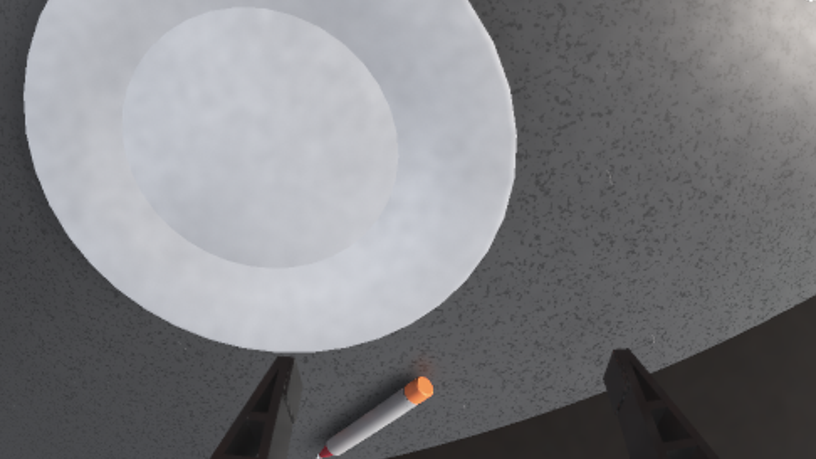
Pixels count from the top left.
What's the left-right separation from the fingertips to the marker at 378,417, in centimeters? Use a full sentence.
In the left-right direction, the marker at 378,417 is displaced from the claw by 4.6 cm to the left.
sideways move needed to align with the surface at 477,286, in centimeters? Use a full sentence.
The horizontal offset in the image from the tool tip to the surface at 477,286 is 2.2 cm to the right.
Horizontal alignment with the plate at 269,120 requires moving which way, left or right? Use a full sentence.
With the gripper as reference, the plate at 269,120 sits to the left.
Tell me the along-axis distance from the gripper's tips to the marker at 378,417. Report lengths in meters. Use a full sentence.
For the fingertips to be even with the marker at 378,417, the arm must advance 0.121 m.
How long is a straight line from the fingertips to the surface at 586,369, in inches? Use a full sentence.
The separation between the fingertips and the surface at 586,369 measures 9.7 in.
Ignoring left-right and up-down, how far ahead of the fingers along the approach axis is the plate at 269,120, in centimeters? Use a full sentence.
The approach-axis offset between the TCP and the plate at 269,120 is 12.3 cm.
